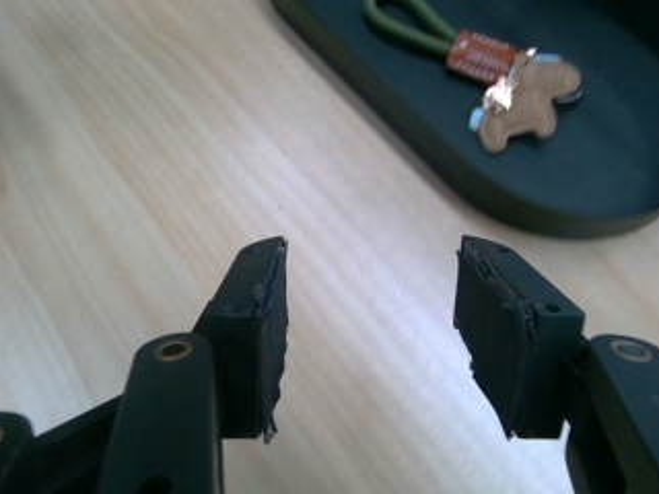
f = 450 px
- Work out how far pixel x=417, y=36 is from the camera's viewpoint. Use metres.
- ~0.254 m
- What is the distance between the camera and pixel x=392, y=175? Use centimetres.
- ~23.1 cm
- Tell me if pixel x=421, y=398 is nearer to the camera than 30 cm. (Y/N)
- Y
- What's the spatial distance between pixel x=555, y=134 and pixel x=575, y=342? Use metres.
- ~0.195 m
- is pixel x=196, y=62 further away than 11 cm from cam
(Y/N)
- Y
